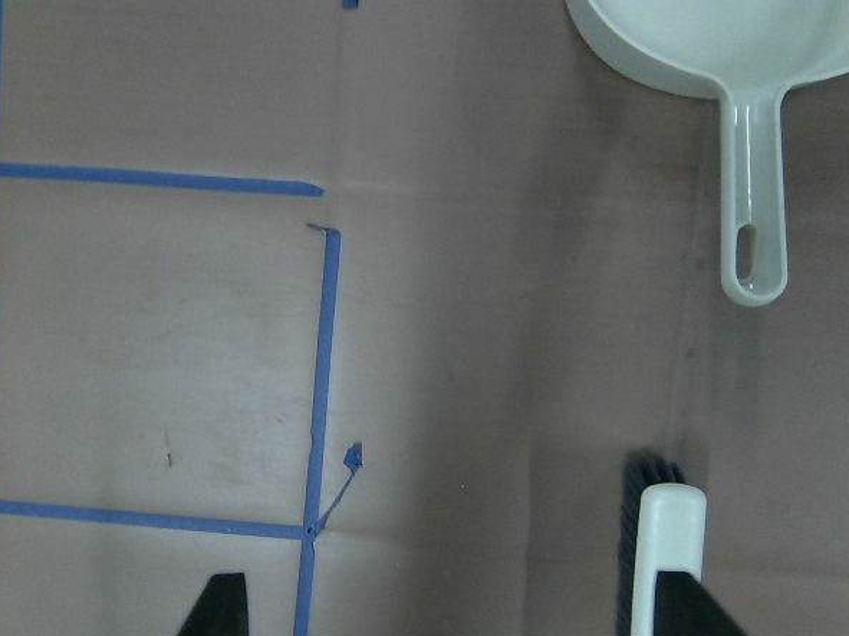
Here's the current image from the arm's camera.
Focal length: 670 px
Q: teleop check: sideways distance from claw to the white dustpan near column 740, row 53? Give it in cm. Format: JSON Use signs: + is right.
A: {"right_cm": 20.4}
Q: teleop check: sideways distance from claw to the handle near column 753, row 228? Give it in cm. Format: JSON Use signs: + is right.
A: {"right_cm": 17.8}
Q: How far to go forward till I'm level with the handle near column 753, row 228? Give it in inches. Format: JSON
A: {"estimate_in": 8.7}
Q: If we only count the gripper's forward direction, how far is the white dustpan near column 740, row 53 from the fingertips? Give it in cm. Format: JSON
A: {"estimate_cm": 30.1}
